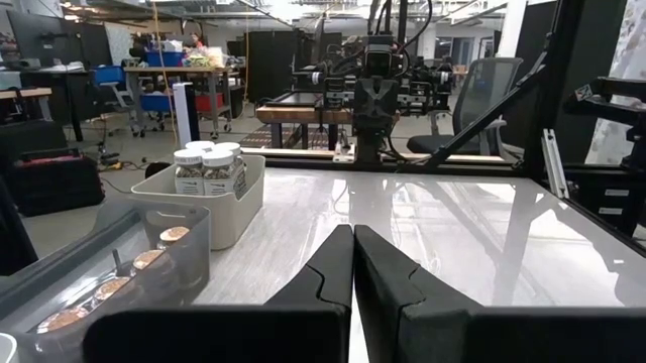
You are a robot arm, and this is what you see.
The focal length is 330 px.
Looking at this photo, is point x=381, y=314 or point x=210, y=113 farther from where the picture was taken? Point x=210, y=113
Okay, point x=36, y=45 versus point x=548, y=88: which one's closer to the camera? Point x=548, y=88
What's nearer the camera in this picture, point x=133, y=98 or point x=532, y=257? Point x=532, y=257
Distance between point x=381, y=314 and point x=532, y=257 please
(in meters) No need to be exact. 0.4 meters
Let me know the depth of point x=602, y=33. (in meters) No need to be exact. 2.6 meters
